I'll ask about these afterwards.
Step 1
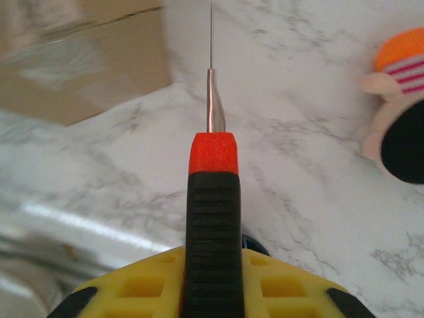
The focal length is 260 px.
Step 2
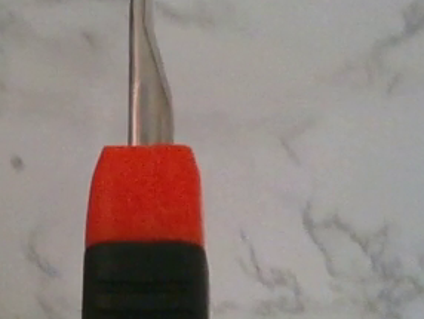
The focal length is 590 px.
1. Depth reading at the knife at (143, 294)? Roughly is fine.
7 centimeters
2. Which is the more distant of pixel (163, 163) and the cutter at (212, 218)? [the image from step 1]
Pixel (163, 163)
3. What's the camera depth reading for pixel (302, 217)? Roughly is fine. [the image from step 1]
32 centimeters
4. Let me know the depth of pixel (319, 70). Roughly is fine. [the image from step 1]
32 centimeters
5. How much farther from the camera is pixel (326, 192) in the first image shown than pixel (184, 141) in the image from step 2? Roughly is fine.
11 centimeters
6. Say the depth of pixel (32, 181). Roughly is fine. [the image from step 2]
21 centimeters
